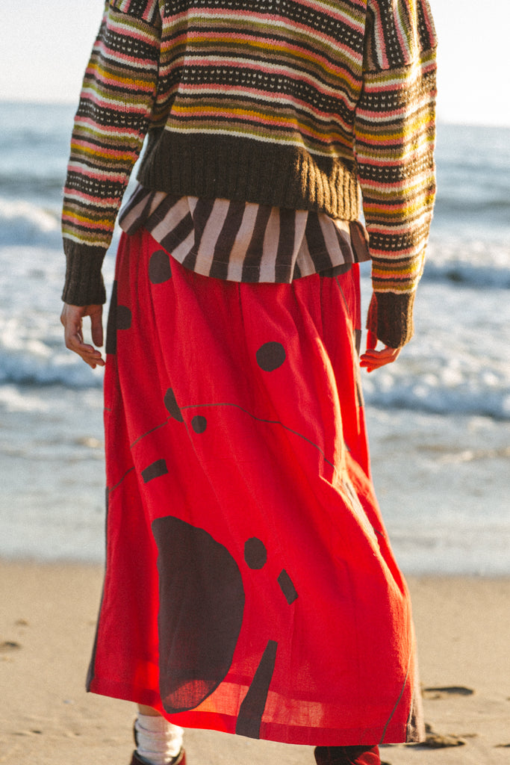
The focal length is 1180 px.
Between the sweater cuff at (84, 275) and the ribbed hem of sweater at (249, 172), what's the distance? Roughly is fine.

1 foot

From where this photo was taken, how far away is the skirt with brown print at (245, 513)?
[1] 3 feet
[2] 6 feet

[2]

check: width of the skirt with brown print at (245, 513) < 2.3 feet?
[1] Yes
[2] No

[1]

